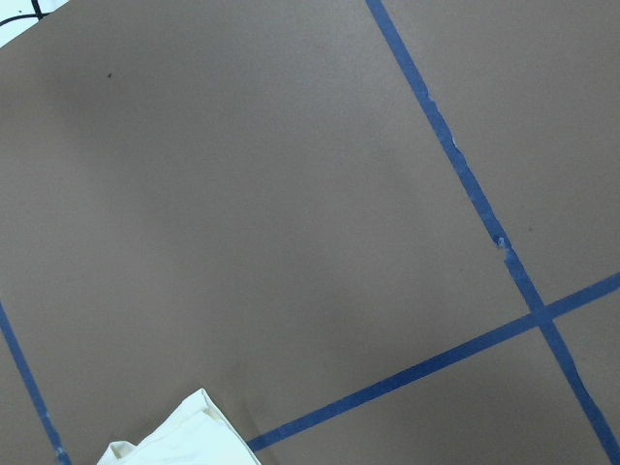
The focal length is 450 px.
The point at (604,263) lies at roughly 30.6 cm from the camera.
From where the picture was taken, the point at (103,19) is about 38.1 cm away.
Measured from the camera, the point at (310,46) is 34.8 cm away.
